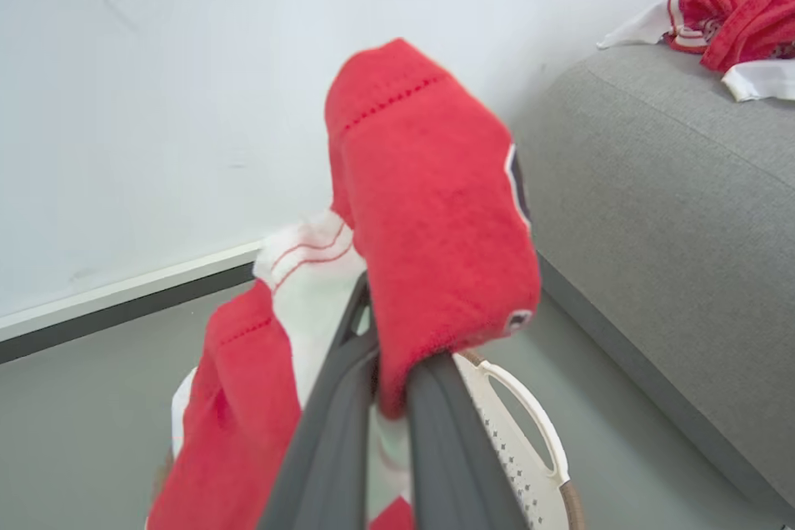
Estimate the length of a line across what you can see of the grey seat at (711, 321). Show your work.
Physical span ≈ 43.0 cm
Edge pixels: (711, 72), (711, 460)
Span in the image = 460 - 72 = 388 px
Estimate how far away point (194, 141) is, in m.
0.440
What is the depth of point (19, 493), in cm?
40.1
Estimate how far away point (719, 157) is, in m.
0.369
